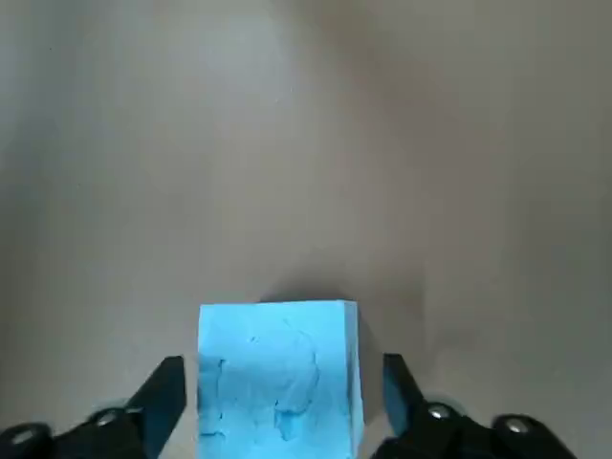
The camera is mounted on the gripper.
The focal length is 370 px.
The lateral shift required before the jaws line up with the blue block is 0.1 cm to the left.
